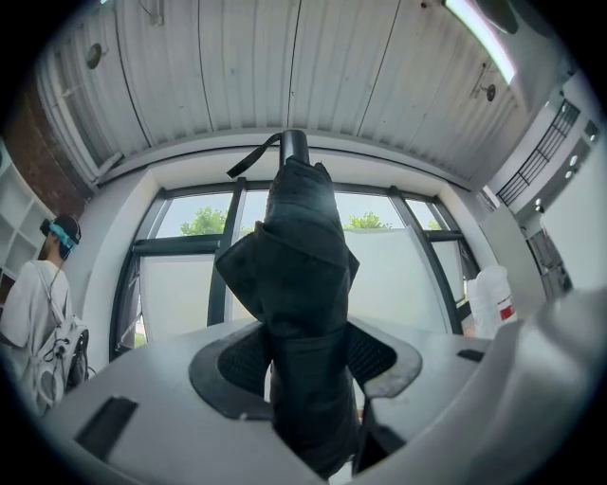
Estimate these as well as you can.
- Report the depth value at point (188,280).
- About 0.864m
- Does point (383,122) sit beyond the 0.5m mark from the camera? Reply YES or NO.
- YES
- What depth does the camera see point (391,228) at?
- About 1.238m
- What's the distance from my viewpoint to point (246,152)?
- About 1.026m
